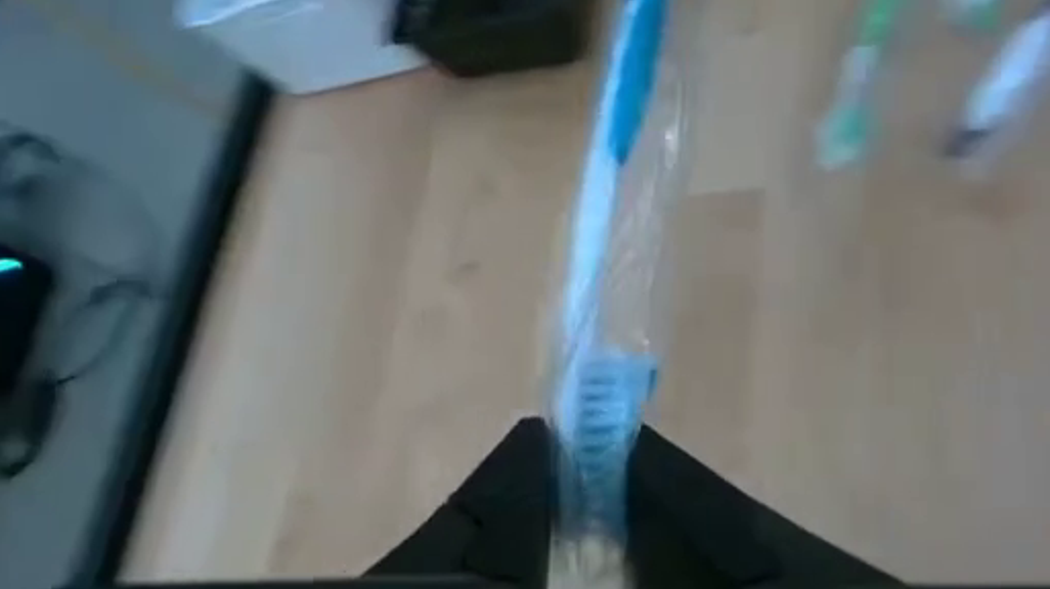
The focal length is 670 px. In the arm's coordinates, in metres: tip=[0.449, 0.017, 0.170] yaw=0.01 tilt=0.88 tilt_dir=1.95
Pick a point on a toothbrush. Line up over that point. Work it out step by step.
Toothbrush: pixel (1026, 60)
Where the gripper would land: (726, 556)
Offset right in the picture ≈ 0.142 m
Offset up in the picture ≈ 0.175 m
Picture right, in the arm's axes = (cos(yaw), sin(yaw)) = (cos(0.01), sin(0.01)) = (1.000, 0.010)
Picture up, in the arm's axes = (-sin(yaw), cos(yaw)) = (-0.010, 1.000)
Move = offset right × picture right + offset up × picture up = 0.142 × (1.000, 0.010) + 0.175 × (-0.010, 1.000) = (0.140, 0.176) m
Target = tip + move = (0.449, 0.017) + (0.140, 0.176) = (0.589, 0.193) m
Length of the move = √(0.140² + 0.176²) = 0.225 m
Lined up already (within 0.02 m)? 0.225 ≥ 0.02, so no
